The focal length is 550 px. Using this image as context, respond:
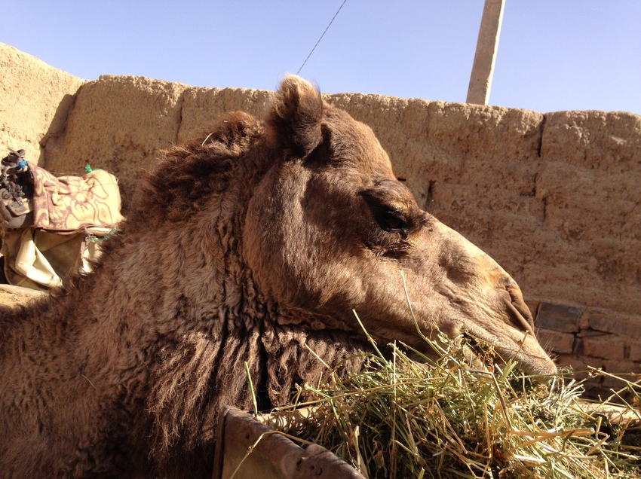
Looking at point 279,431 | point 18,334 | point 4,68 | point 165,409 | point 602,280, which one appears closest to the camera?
point 279,431

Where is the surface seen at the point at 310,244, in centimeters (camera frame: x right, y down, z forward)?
(-4, 2, 210)

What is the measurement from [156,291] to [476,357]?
120cm

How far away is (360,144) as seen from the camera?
2316 mm

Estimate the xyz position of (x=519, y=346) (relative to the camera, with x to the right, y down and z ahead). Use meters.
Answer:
(0.71, 0.38, 1.97)

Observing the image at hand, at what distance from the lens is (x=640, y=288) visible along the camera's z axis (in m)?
5.23

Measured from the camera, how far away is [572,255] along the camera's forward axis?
5.34 metres

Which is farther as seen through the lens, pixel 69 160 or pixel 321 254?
pixel 69 160

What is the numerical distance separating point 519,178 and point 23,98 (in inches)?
228

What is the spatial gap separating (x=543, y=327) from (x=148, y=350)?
4.38 m

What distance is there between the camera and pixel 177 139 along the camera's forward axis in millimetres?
6293

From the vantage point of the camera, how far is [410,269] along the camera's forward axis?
2213 millimetres

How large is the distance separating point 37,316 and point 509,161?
4.56 m

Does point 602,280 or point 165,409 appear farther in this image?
point 602,280

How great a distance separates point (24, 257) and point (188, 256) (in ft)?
12.8

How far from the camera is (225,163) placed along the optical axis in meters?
2.30

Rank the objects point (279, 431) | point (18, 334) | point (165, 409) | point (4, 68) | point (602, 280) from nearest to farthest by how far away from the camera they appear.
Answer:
point (279, 431), point (165, 409), point (18, 334), point (602, 280), point (4, 68)

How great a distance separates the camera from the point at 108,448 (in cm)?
191

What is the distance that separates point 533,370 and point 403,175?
3742 mm

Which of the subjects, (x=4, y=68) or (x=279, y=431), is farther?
(x=4, y=68)

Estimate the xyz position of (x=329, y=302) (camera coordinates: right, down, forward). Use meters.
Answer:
(0.04, 0.24, 2.10)

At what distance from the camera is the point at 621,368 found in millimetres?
5277

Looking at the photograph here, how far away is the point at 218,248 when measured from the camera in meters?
2.11
